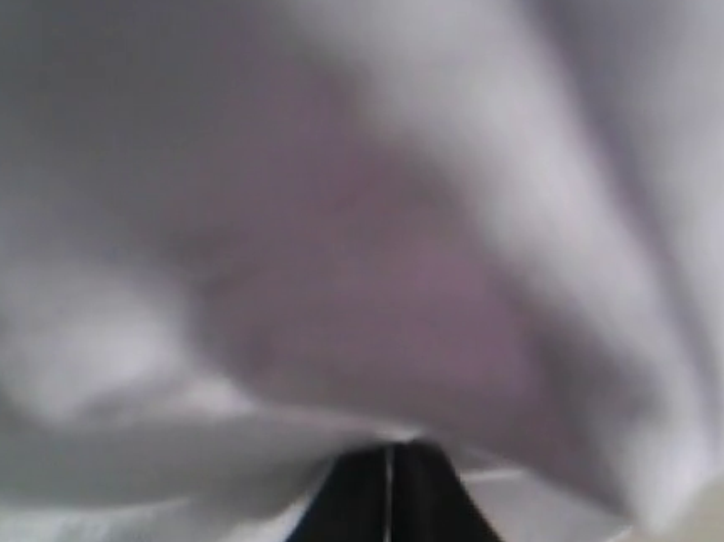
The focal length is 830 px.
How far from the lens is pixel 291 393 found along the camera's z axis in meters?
0.11

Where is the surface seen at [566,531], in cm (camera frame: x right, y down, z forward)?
(3.6, 4.6, 14.6)

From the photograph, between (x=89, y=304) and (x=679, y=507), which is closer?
(x=89, y=304)

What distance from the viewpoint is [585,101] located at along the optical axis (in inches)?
3.77

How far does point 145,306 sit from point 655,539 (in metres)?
0.10

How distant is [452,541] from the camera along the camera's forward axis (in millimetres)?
86

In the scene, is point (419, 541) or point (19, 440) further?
point (19, 440)

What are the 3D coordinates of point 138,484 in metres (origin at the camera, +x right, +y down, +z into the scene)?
(-0.032, 0.031, 0.122)

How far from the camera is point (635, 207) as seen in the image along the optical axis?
10.5cm

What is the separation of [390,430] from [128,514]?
0.140ft

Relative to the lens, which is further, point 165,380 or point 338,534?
point 165,380

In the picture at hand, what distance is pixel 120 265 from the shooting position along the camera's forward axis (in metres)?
0.10

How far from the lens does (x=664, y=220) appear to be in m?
0.11

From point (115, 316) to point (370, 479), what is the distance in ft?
0.12

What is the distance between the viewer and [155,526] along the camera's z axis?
130 mm

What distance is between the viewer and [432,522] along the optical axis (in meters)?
0.09

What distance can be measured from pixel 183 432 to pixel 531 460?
5.3 cm

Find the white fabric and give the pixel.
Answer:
(370,156)
